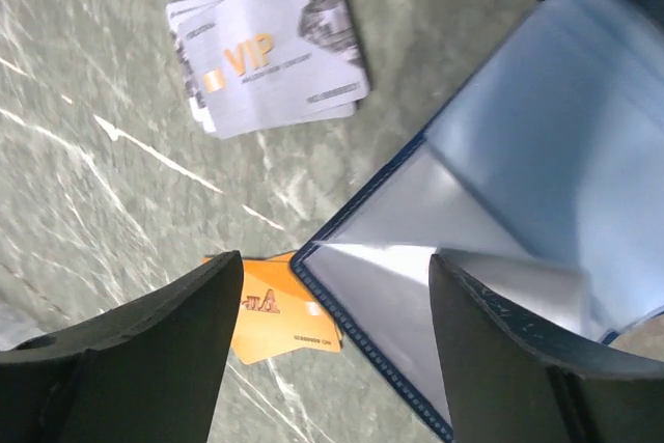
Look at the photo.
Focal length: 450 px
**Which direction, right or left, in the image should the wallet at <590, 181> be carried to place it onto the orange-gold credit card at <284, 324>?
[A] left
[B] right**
A

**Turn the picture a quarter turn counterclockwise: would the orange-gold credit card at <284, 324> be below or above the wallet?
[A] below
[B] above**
A

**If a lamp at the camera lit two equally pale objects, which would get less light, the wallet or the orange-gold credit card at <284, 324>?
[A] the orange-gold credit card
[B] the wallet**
A

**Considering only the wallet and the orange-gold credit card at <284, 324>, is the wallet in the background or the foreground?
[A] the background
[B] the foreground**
B

